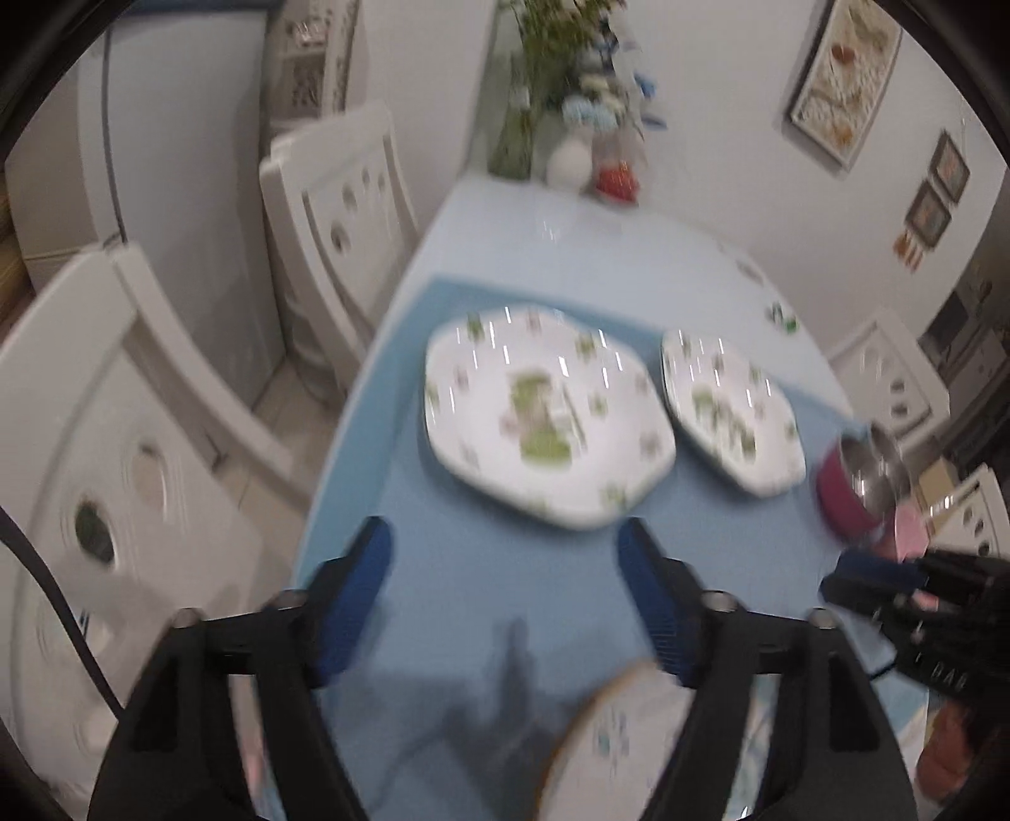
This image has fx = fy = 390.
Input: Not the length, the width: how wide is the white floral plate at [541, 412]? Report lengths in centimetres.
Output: approximately 18.8 cm
